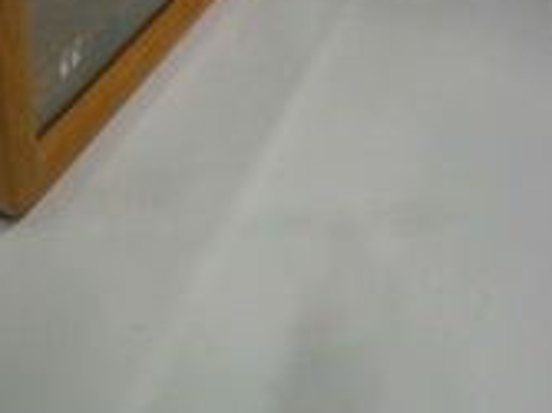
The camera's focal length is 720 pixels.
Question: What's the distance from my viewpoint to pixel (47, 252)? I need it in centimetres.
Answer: 17.3 centimetres

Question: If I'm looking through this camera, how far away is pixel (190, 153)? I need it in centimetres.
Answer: 20.7 centimetres

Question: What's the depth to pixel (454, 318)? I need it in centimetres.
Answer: 18.8 centimetres

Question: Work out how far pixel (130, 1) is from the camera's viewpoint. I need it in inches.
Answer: 8.0 inches

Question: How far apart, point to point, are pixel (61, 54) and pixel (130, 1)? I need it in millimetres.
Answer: 40 millimetres

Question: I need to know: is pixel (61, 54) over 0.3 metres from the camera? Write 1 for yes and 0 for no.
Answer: 0

